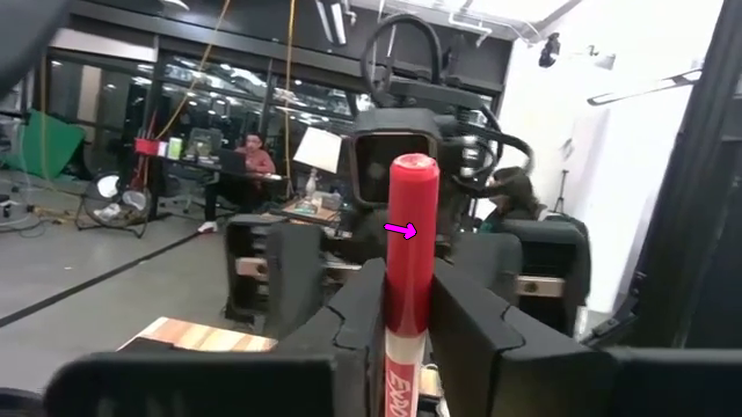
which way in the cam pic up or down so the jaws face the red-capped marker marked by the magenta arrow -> Up.
